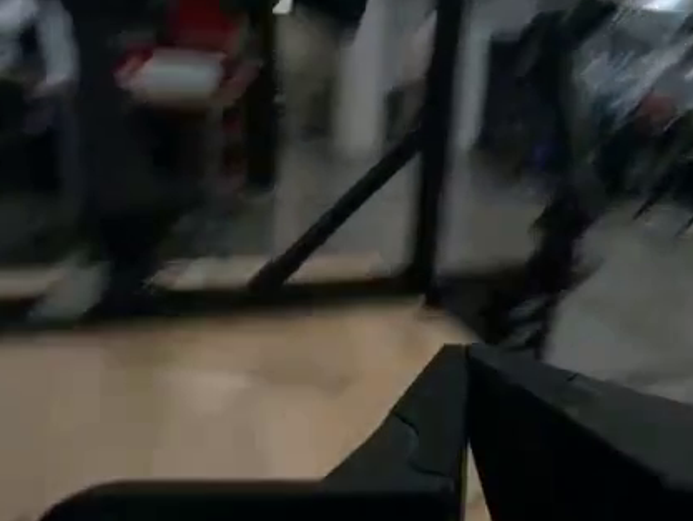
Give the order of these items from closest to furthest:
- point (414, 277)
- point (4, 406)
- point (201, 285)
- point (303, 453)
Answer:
point (303, 453) → point (4, 406) → point (201, 285) → point (414, 277)

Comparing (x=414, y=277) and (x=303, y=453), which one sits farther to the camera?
(x=414, y=277)

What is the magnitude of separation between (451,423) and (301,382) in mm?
458

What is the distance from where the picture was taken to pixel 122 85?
0.615 meters

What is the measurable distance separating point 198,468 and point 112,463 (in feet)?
0.197

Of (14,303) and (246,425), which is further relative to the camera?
(14,303)

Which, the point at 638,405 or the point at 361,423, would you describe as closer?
the point at 638,405

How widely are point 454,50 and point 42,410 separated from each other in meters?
0.541

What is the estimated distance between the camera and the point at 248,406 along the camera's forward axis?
0.473m

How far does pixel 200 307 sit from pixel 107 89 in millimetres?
251

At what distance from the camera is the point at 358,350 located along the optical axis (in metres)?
0.573

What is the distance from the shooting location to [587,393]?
0.227 ft

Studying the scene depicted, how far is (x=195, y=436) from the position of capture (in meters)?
0.432

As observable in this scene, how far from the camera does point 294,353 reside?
56.5cm

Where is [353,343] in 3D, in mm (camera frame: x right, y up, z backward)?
(9, -91, -590)

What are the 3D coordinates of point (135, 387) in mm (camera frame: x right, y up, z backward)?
(-182, -111, -497)

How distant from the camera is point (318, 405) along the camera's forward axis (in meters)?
0.478

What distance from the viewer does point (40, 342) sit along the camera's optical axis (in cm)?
56.6

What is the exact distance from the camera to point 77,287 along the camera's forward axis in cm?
64.0

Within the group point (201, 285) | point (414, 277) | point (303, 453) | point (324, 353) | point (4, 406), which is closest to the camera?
point (303, 453)

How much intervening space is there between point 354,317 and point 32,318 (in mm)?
337

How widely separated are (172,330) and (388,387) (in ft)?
0.803

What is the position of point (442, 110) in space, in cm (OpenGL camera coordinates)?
(11.7, 18.0, -64.4)
